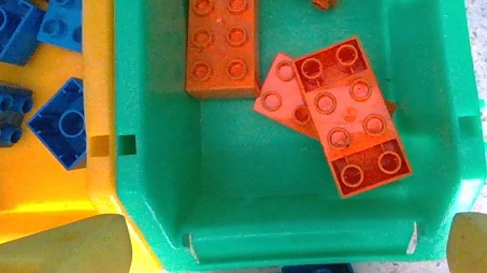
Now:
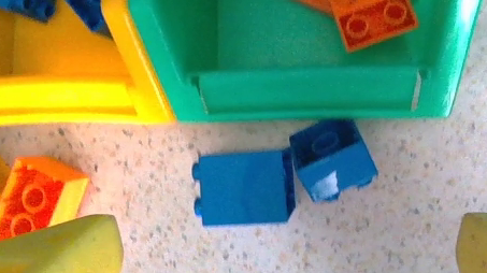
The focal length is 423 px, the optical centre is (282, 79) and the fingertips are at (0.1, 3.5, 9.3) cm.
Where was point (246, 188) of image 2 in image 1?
out of view
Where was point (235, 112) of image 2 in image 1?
[227, 261]
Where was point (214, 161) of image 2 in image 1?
out of view
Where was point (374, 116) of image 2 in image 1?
[370, 260]
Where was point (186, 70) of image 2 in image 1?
[176, 229]
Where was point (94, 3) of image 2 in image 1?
[67, 136]
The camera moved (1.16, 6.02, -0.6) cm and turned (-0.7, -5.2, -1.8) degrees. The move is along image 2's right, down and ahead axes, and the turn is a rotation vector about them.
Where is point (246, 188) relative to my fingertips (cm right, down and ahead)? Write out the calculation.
In image 1: out of view, so can't triangulate
Depth by eye ~ 18.4 cm
Right of the camera = (x - centre x) * depth / focal length = (246 - 282) * 18.4 / 423 = -1.6 cm
Down from the camera = (y - centre y) * depth / focal length = (188 - 79) * 18.4 / 423 = 4.7 cm
Offset = (right, down, depth) - fingertips = (-1.6, 4.7, 18.4) - (0.1, 3.5, 9.3) = (-1.7, 1.2, 9.1) cm
Would the fingertips close on that exact spot? no
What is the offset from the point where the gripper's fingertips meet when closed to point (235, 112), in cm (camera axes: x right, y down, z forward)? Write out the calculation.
In image 1: (227, 261)
Lens distortion: small
With the camera's turn undone = (227, 261) rotated by (0.7, 5.2, 1.8) degrees = (260, 252)
Shift in y = 252 - 112 = 140 px
Pixels from centre = 252 - 79 = 173 px
Depth = (focal length * move down - pixels from centre * move ahead) / shift = (423 * 6.02 - 173 * (-0.6)) / 140 = (2546.46 - (-103.8)) / 140 = 2650.26 / 140 = 18.9 cm
Right of the camera = (x - centre x) * depth / focal length = (235 - 282) * 18.9 / 423 = -2.1 cm
Down from the camera = (y - centre y) * depth / focal length = (112 - 79) * 18.9 / 423 = 1.5 cm
Offset = (right, down, depth) - fingertips = (-2.1, 1.5, 18.9) - (0.1, 3.5, 9.3) = (-2.2, -2.0, 9.6) cm
Would the fingertips close on that exact spot? no
